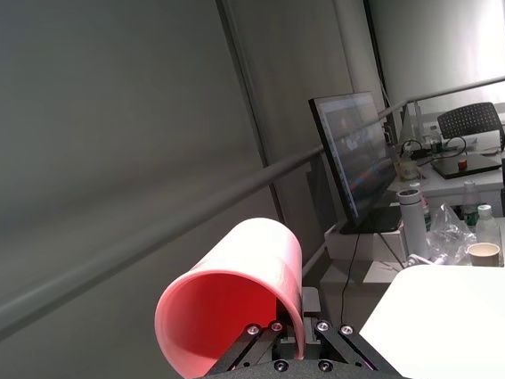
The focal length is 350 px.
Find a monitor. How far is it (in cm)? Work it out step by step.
Position in the image: (351, 132)
Opposite edges: (339, 95), (374, 204)
Size in the image = sqrt((374 - 339)**2 + (204 - 95)**2) = 114 px
Physical size ~ 36.6 cm
Depth = focal length * physical size / size in the image = 350 * 36.6 / 114 = 112.4 cm
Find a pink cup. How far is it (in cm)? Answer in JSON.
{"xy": [232, 289], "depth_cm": 21.0}
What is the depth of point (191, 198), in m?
1.009
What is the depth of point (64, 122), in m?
0.709
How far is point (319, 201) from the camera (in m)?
1.327
